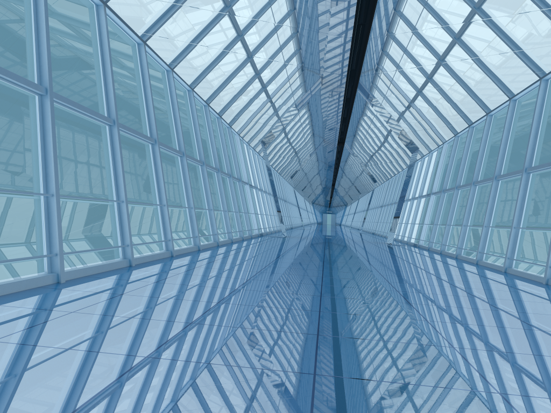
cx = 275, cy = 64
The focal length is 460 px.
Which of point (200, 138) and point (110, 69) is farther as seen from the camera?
point (200, 138)

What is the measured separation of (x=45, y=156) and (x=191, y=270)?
2.86 meters

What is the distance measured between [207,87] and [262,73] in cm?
341

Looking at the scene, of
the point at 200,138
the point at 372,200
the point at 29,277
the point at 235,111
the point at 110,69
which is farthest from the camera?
the point at 372,200

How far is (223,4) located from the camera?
716 cm

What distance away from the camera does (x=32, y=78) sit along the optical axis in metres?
40.2

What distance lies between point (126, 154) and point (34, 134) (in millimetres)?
11631

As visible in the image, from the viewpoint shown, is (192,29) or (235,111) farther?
(235,111)

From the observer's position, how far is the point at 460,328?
13.4 feet

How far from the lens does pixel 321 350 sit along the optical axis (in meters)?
3.10

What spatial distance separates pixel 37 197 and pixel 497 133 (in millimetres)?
33642

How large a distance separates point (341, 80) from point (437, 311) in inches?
201

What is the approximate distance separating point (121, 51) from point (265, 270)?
3368 cm

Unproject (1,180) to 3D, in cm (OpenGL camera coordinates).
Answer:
(-2205, -938, -3672)

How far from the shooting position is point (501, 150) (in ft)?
41.6

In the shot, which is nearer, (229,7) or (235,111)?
(229,7)

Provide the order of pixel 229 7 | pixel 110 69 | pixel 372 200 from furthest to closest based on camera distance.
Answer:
pixel 372 200 > pixel 110 69 > pixel 229 7

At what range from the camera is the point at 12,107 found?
3947 centimetres

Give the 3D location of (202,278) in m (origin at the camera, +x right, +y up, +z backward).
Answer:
(-1.00, -2.90, -6.18)

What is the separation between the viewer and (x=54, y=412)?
194cm

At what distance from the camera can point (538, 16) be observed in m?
7.18

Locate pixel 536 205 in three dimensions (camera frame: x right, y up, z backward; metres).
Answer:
(15.38, -8.30, -26.88)

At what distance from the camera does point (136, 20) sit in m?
9.05
